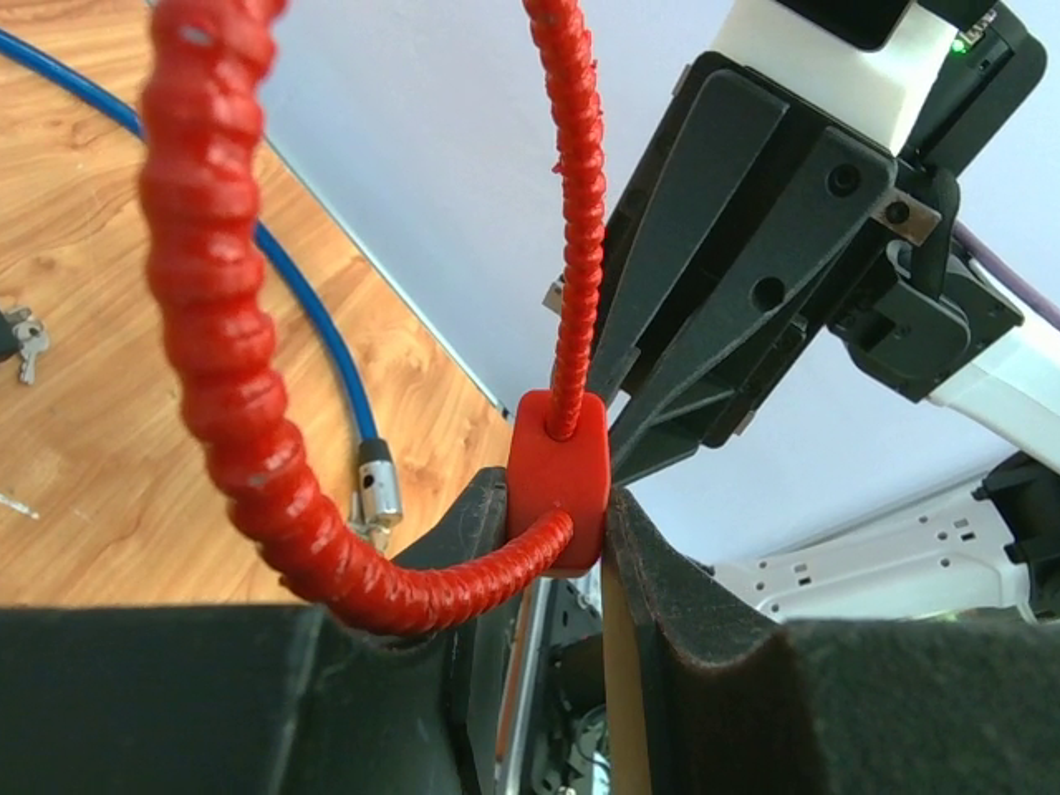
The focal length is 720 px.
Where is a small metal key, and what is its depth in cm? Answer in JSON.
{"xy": [28, 332], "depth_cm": 33.6}
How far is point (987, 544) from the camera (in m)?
0.433
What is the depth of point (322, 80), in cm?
64.2
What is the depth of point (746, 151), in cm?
17.7
